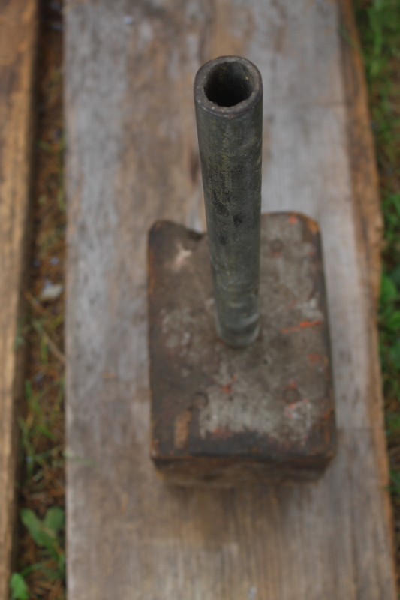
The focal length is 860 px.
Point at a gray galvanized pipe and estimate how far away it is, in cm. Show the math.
Pixel: (233, 189)
Edges: (226, 56), (237, 344)
Size in pixels = √((237 − 226)² + (344 − 56)²) = 288 px
Real size ≈ 11.5 cm
Distance = focal length × real size ÷ size in pixels = 860 × 11.5 ÷ 288 = 34.3 cm
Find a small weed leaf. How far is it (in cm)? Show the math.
Pixel: (46, 531)
Edges: (28, 508), (63, 566)
Size in pixels = √((63 − 28)² + (566 − 508)²) = 68 px
Real size ≈ 4.3 cm
Distance = focal length × real size ÷ size in pixels = 860 × 4.3 ÷ 68 = 54.4 cm
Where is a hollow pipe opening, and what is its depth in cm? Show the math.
Pixel: (229, 84)
Edges: (205, 93), (252, 75)
Size in pixels = √((252 − 205)² + (93 − 75)²) = 50 px
Real size ≈ 2.0 cm
Distance = focal length × real size ÷ size in pixels = 860 × 2.0 ÷ 50 = 34.4 cm
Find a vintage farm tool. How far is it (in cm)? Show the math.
Pixel: (239, 314)
Edges: (230, 56), (242, 482)
Size in pixels = √((242 − 230)² + (482 − 56)²) = 426 px
Real size ≈ 23.4 cm
Distance = focal length × real size ÷ size in pixels = 860 × 23.4 ÷ 426 = 47.2 cm
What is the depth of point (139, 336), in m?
0.541
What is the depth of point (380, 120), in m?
0.632
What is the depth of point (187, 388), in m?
0.476
